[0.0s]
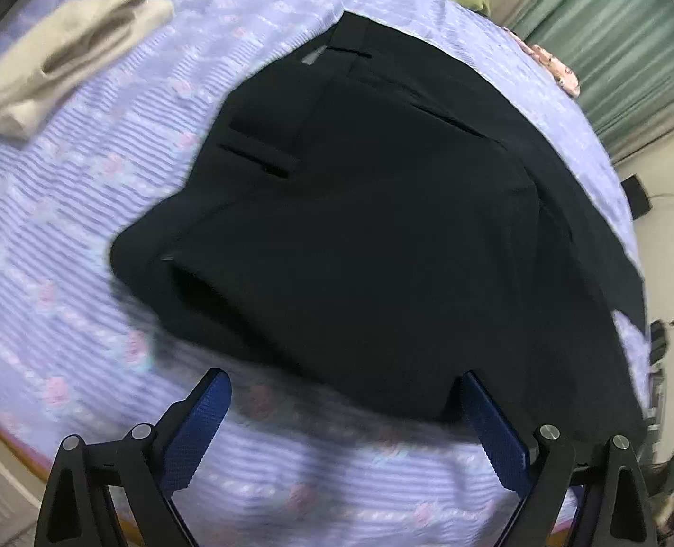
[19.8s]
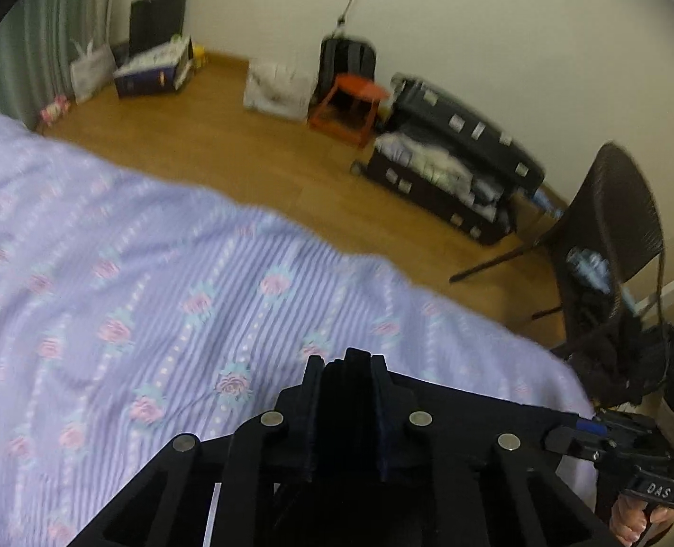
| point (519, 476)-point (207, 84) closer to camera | Point (519, 476). |
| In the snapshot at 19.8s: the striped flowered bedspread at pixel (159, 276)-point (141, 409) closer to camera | Point (141, 409). |
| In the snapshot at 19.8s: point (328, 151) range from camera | 113.4 cm. |
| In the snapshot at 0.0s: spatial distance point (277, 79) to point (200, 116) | 7.0 cm. |
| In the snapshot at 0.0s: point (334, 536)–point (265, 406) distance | 9.7 cm. |
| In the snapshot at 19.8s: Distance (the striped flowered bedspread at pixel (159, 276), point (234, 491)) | 19.3 cm. |
